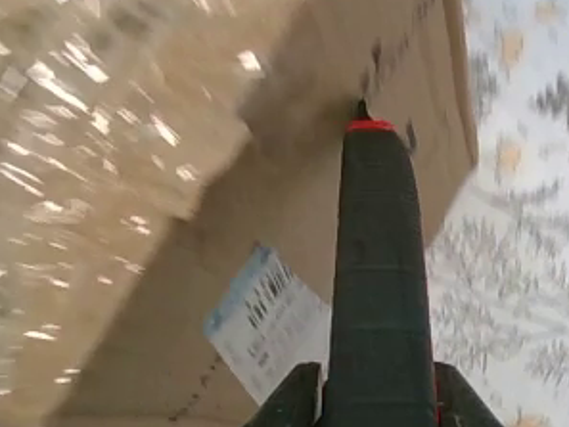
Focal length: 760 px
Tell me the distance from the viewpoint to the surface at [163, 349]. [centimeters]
Close to 16.9 cm.

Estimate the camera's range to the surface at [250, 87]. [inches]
6.0 in.

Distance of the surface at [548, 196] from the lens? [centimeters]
Roughly 34.7 cm from the viewpoint.

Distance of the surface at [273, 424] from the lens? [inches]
The depth is 4.3 in.

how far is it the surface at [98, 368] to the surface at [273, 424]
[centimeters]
5.3 cm

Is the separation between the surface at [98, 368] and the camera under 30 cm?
yep

